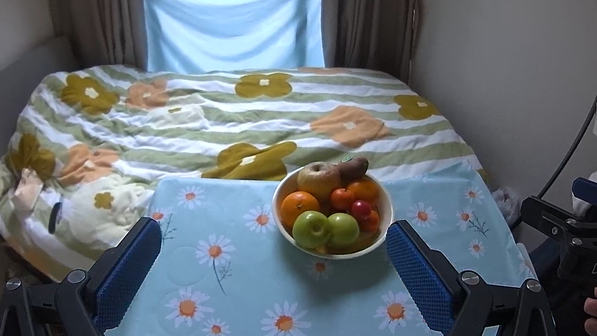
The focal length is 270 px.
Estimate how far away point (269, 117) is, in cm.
102.3
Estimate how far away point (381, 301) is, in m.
0.301
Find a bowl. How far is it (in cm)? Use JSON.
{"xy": [366, 243], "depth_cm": 37.0}
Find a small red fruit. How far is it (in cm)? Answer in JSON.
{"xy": [359, 210], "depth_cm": 37.4}
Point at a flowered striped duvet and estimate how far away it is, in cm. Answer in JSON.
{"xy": [100, 134], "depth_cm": 92.7}
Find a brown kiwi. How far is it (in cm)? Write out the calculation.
Position in the image: (352, 169)
Edge pixels: (339, 173), (368, 161)
Span in the image = √((368 - 339)² + (173 - 161)²) = 31 px
True span ≈ 5.2 cm
Distance from the camera = focal length · true span / span in the image = 270 · 5.2 / 31 = 45.3 cm
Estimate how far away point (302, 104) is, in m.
1.098
